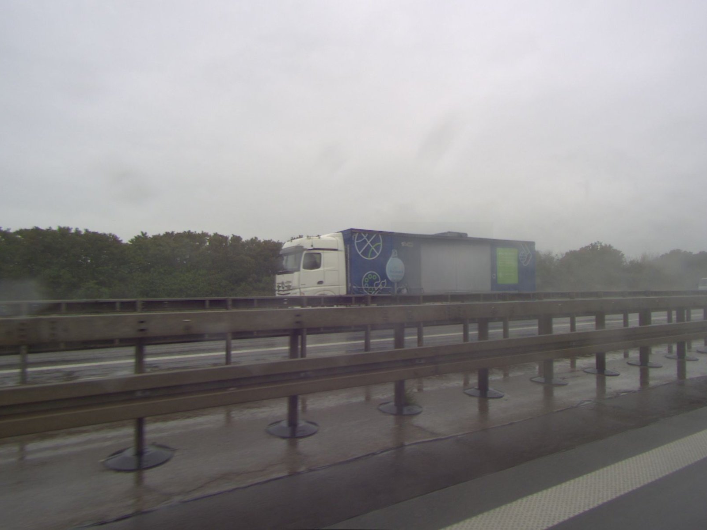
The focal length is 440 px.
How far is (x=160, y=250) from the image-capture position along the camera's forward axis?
2567cm

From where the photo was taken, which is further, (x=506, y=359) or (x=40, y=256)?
(x=40, y=256)

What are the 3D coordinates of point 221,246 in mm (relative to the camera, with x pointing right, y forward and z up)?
(-8922, 29056, 1215)

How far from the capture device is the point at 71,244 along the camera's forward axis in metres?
22.8

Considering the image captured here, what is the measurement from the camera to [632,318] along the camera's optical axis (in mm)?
7861

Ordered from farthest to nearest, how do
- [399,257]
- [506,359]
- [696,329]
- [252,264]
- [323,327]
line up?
[252,264], [399,257], [696,329], [506,359], [323,327]

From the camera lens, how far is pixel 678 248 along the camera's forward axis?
63320mm

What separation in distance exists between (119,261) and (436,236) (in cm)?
1807

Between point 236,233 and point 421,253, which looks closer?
point 421,253

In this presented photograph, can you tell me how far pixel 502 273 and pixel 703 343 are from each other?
17.1 meters

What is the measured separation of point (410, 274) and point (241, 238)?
42.8ft

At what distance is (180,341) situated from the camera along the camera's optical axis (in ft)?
11.4

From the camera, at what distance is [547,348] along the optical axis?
5.63 meters

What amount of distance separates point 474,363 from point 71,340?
3871 millimetres

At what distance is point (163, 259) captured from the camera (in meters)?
26.6

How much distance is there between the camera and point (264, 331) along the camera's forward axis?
390 centimetres

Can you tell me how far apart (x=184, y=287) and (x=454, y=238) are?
53.1ft

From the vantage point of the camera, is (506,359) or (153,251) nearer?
(506,359)

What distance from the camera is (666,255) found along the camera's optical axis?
63.1m

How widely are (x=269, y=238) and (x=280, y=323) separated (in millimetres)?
28569

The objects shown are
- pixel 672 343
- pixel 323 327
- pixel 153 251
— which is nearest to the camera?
pixel 323 327

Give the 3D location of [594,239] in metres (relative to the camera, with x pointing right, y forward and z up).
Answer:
(29.52, 54.13, 2.96)

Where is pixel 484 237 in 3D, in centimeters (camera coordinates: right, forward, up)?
(744, 2511, 150)
